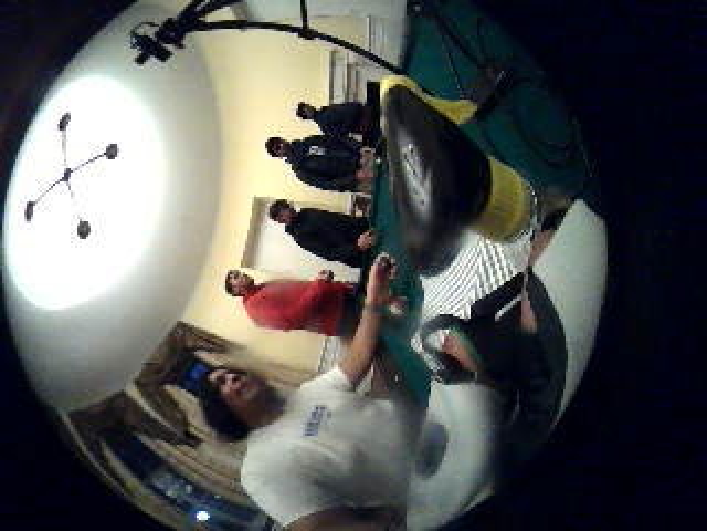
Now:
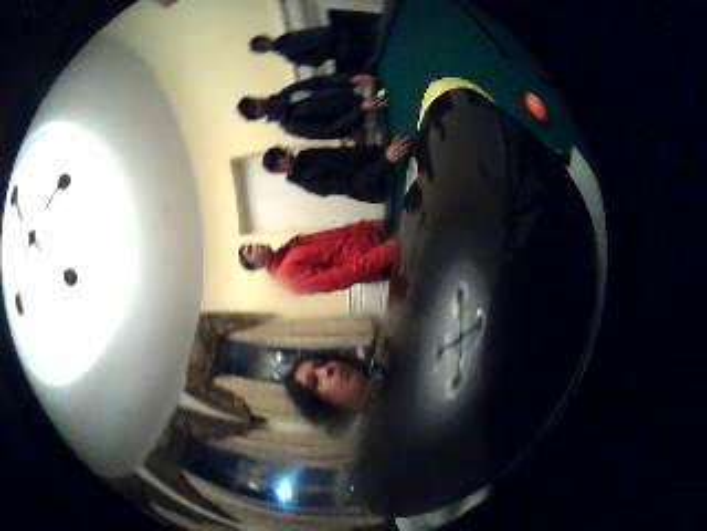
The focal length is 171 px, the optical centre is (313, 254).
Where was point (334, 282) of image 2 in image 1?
[288, 320]
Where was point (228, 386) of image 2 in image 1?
[176, 395]
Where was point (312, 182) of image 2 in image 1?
[302, 238]
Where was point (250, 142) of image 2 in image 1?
[274, 188]
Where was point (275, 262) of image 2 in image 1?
[250, 292]
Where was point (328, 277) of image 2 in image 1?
[284, 315]
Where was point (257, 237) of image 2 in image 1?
[249, 271]
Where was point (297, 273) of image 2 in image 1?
[262, 304]
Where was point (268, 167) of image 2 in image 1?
[272, 215]
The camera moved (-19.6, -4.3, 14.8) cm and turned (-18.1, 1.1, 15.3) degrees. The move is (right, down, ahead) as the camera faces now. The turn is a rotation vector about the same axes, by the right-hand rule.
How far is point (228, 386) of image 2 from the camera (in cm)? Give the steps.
Same point in image 1: (176, 395)
Lens distortion: too large to triangulate
Depth by eye ≈ 195.9 cm
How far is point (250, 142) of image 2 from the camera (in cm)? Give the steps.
Same point in image 1: (274, 188)
Lens distortion: too large to triangulate
Depth by eye ≈ 251.8 cm
